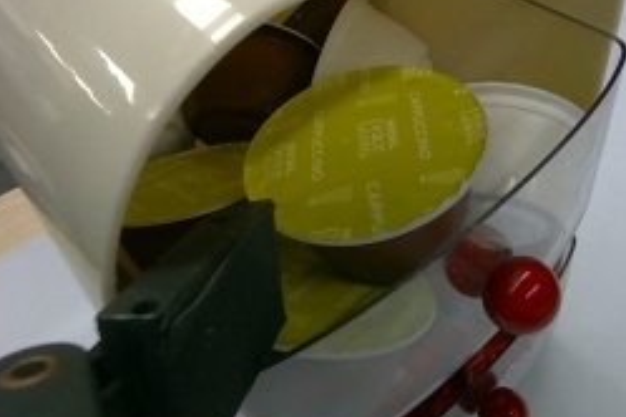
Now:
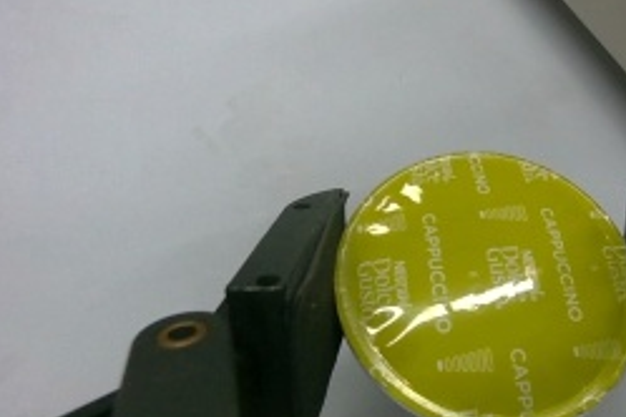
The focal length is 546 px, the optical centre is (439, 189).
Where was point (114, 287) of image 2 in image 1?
out of view
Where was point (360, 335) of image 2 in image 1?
moved
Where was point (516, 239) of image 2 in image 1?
moved
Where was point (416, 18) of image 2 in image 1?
hidden
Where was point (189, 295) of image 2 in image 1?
out of view
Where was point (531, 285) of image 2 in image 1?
moved
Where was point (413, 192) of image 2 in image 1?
moved
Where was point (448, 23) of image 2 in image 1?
hidden
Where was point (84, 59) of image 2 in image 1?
out of view
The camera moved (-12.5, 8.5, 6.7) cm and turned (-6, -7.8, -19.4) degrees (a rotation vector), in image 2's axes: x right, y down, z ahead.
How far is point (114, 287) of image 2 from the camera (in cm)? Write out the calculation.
In image 1: out of view, so can't triangulate
Depth by eye ≈ 13.9 cm
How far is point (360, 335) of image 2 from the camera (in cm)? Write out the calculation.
In image 1: it moved, so can't triangulate
Depth by eye ≈ 8.3 cm
